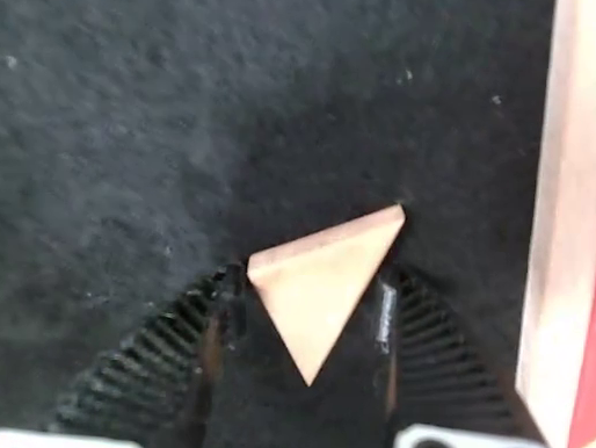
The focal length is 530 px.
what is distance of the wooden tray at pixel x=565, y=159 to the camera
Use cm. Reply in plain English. It's about 10.5 cm away.
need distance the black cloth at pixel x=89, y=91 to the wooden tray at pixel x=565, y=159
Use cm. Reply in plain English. The distance is about 9.8 cm.
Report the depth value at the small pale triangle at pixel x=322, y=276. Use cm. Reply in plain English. It's about 12.2 cm away.
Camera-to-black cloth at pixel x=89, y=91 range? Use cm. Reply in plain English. About 11.0 cm from the camera.
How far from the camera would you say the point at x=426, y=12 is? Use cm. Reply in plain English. Approximately 9.9 cm.
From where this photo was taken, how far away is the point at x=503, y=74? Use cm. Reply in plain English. About 10.3 cm from the camera.
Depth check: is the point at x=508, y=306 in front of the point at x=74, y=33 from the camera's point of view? No
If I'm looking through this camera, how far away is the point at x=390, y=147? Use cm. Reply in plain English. 11.1 cm, roughly.
